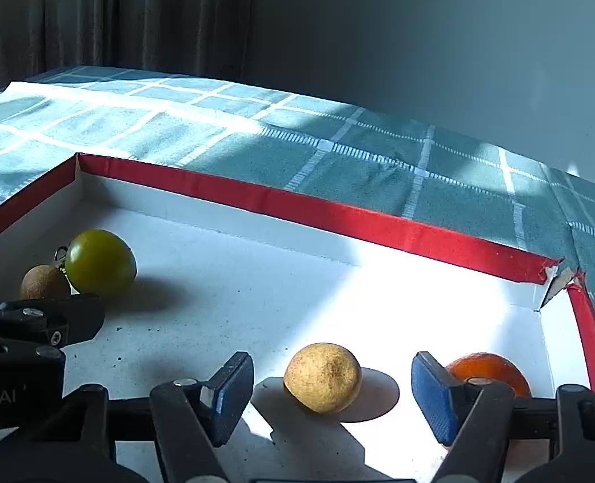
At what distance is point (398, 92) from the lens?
100.6cm

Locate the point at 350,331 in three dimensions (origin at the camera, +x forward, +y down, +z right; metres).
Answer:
(0.200, 0.043, 0.025)

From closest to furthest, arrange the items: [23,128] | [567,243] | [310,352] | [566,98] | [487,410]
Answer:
[487,410] → [310,352] → [567,243] → [23,128] → [566,98]

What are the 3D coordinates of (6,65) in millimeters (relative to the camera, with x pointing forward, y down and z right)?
(714, -384, -639)

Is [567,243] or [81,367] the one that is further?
[567,243]

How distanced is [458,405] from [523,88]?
95.2 centimetres

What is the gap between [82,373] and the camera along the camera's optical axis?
16.2cm

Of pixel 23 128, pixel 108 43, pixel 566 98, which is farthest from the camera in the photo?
pixel 108 43

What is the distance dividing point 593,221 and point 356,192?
0.817ft

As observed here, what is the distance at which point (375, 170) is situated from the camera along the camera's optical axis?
35.9cm

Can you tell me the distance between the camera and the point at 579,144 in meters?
0.79

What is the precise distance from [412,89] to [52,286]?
983 millimetres

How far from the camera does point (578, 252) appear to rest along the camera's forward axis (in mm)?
295

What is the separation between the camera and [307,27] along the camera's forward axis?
3.500 feet

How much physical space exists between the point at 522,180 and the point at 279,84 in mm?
926

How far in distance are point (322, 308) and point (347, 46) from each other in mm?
989

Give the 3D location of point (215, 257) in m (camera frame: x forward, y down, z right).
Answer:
(0.234, 0.009, -0.045)

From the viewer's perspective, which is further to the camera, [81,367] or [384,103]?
[384,103]

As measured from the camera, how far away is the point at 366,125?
46.2 cm

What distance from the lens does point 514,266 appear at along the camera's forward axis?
0.22m

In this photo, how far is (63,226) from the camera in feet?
0.80

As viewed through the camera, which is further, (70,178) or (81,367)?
(70,178)

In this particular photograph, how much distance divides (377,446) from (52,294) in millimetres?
152
